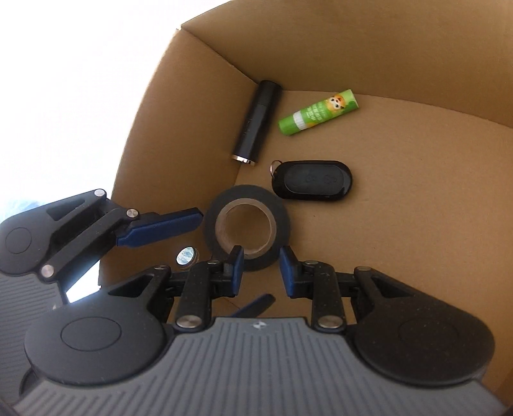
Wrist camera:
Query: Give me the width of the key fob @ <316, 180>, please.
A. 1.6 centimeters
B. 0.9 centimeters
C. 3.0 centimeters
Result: C
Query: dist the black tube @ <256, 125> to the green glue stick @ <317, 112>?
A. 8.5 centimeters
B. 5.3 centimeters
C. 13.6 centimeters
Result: B
